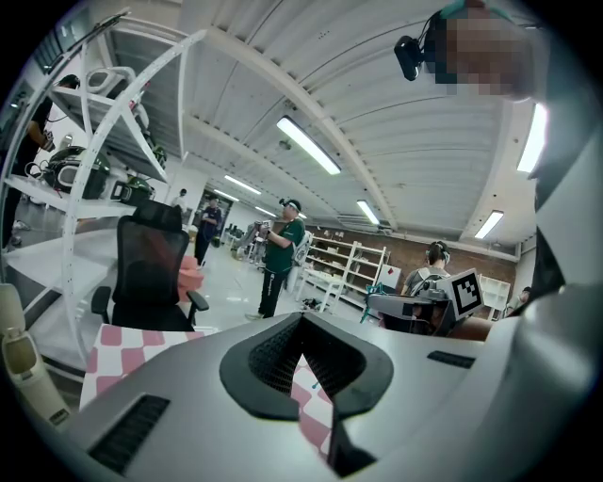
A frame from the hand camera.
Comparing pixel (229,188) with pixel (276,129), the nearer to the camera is pixel (276,129).
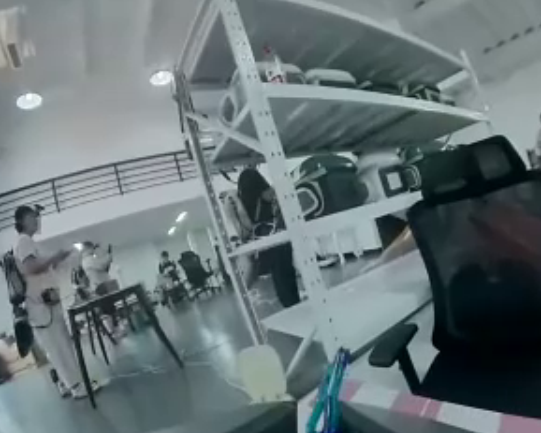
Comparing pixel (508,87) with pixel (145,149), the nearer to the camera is pixel (508,87).
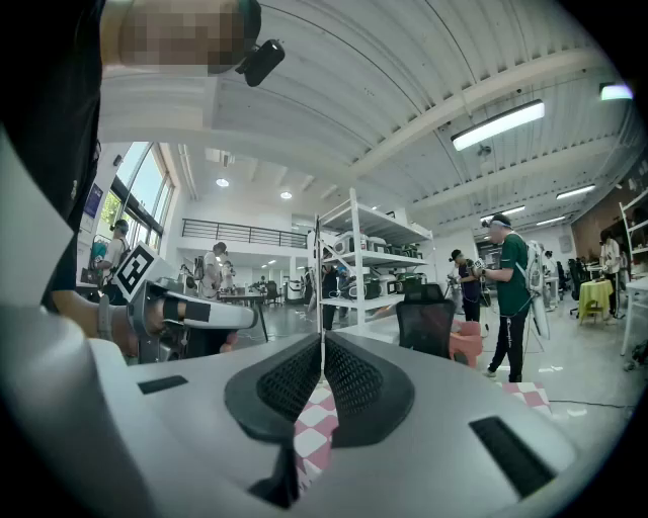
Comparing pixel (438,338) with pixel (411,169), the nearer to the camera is pixel (438,338).
